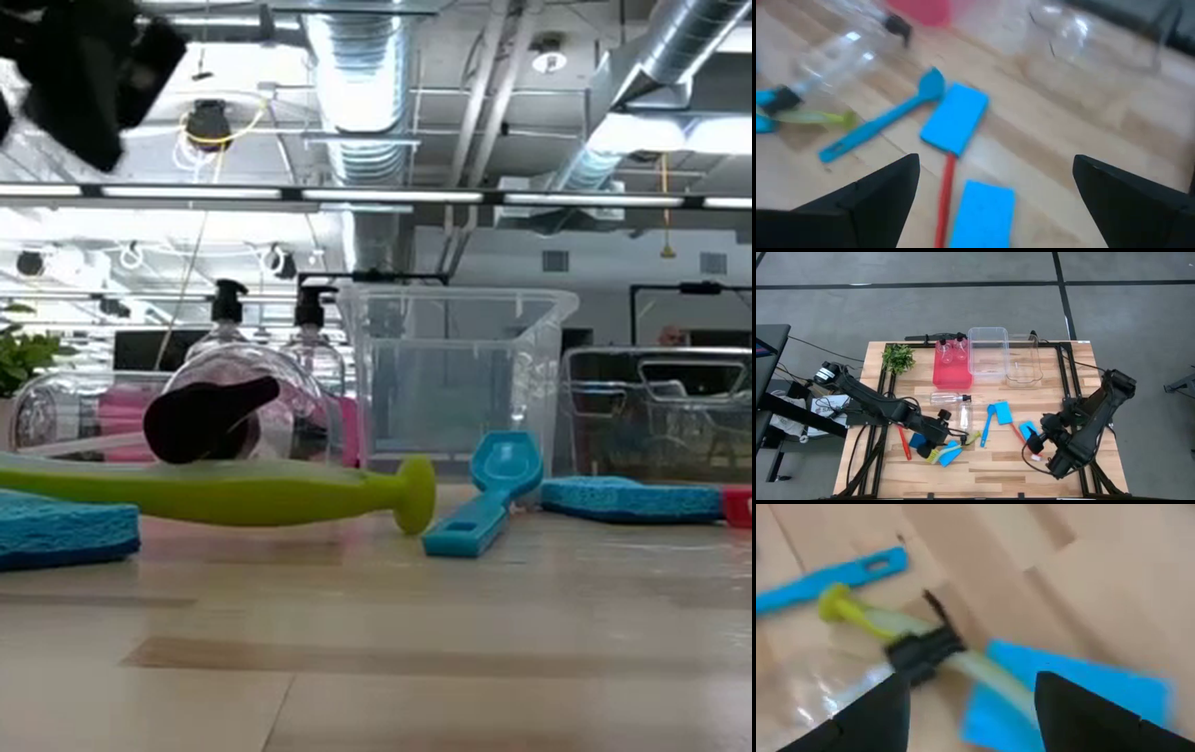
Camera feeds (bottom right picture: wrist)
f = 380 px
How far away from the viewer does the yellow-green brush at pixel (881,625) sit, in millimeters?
It's about 247 millimeters away.

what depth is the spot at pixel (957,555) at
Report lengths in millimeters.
The camera is 267 millimeters from the spot at pixel (957,555).

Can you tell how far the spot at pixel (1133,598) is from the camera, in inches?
Somewhere near 9.6 inches.

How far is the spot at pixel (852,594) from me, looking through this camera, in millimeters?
Close to 263 millimeters.

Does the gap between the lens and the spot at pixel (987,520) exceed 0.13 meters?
yes

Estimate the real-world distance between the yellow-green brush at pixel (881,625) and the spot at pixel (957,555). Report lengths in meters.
About 0.073 meters.

